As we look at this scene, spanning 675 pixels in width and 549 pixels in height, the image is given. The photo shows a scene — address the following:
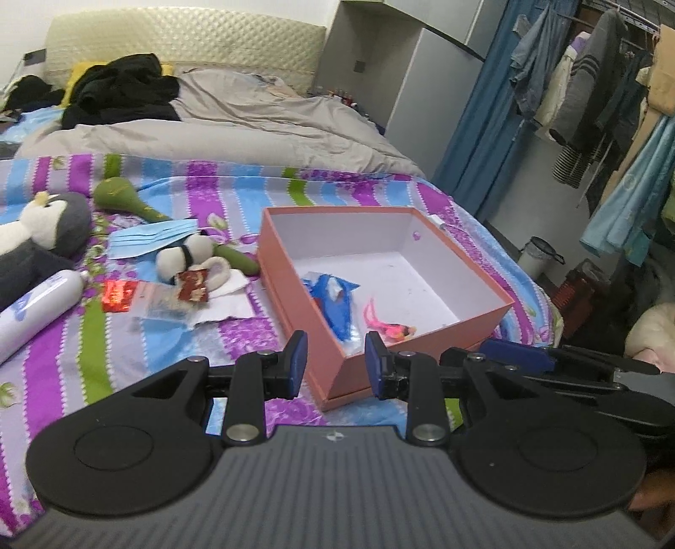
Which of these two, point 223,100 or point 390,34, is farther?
point 390,34

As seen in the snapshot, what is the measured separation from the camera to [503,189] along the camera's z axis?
90.03 inches

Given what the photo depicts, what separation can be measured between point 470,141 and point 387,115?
816 mm

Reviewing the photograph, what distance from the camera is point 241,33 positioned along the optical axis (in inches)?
59.11

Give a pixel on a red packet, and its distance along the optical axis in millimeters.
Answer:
(118,292), 414 millimeters

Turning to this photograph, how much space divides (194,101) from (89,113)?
0.404 metres

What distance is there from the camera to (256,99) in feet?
3.585

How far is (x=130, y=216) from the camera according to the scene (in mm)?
559

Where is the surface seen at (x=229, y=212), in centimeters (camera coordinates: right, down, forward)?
(-23.9, -12.1, 67.1)

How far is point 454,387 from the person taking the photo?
9.2cm

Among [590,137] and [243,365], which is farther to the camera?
[590,137]

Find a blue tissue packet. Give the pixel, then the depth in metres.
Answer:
[336, 302], 0.489 metres

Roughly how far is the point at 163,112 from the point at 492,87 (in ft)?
7.736

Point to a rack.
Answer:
(630,17)

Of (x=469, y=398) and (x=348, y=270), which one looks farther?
(x=348, y=270)

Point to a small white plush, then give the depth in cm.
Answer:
[190,254], 48.4 cm

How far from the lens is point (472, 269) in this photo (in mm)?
556

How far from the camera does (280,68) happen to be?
1778mm

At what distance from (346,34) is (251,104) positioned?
1.380 m

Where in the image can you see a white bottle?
(38, 308)

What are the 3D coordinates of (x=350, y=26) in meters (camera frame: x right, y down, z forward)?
(0.096, -1.722, 1.791)

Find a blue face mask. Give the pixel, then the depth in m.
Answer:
[152,239], 0.511 m

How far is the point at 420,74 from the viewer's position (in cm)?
181.9
